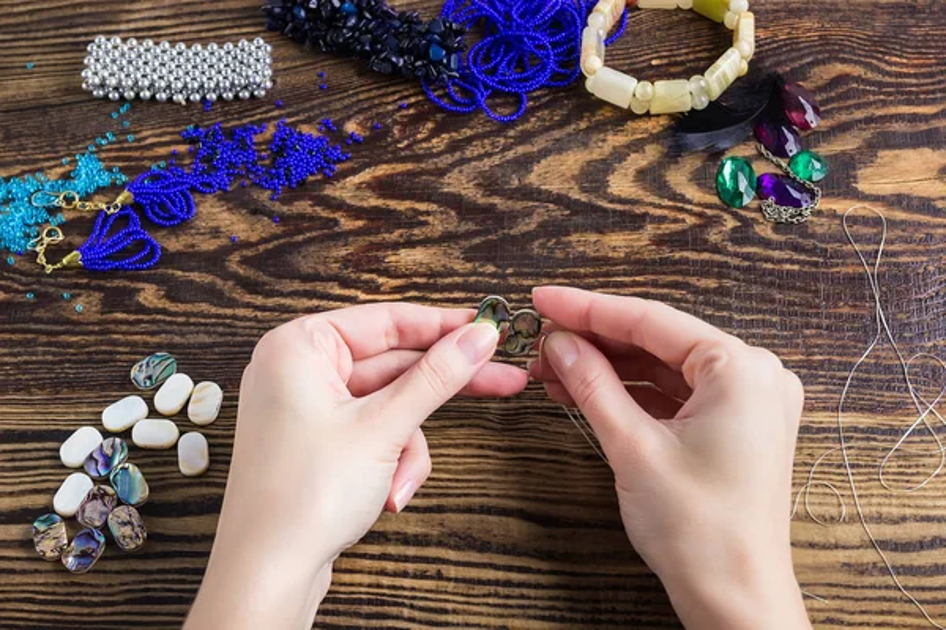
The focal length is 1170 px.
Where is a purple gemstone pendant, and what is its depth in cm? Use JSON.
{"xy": [784, 191], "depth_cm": 53.0}
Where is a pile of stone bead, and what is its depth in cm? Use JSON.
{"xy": [114, 468], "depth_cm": 50.3}
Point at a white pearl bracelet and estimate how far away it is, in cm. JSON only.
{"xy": [177, 70], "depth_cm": 56.2}
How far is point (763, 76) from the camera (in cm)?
55.6
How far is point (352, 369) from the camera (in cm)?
47.1
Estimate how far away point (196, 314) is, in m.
0.528
